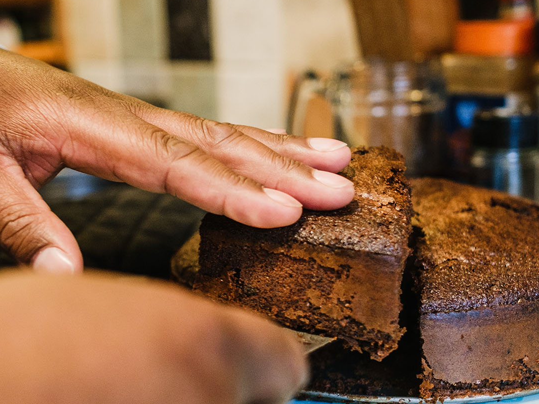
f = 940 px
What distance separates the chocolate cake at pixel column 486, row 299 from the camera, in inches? 18.1 in
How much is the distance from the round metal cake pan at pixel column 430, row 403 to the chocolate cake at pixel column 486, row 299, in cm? 5.8 cm
